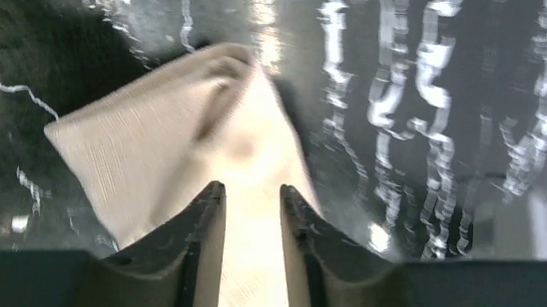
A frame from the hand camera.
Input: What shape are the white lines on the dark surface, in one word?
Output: Wavy
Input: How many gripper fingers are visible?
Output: Two gripper fingers are visible.
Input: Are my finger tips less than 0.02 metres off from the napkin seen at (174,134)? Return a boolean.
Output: False
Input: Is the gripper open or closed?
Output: The gripper is open, with a gap between its fingers.
